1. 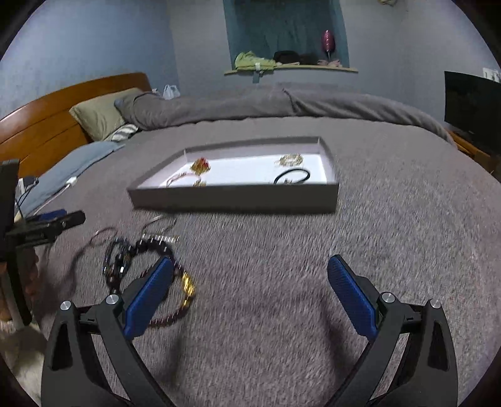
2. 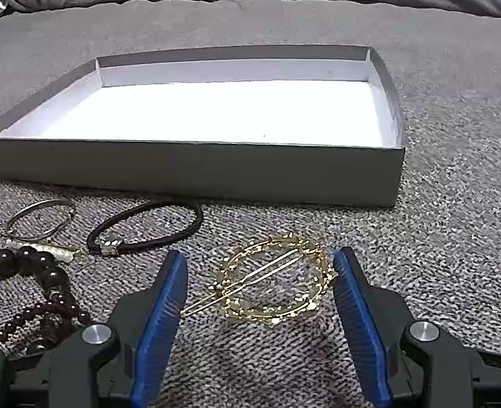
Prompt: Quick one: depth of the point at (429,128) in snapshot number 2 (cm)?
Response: 27.1

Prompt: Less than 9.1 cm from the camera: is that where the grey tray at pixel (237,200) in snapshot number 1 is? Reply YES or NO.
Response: NO.

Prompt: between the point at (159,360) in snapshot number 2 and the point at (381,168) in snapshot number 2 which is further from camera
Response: point at (381,168) in snapshot number 2

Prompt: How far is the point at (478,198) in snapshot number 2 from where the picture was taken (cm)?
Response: 20.1

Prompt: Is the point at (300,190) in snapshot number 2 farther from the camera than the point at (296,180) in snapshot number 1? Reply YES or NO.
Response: NO.

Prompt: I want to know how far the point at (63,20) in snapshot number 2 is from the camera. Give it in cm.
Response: 73.7

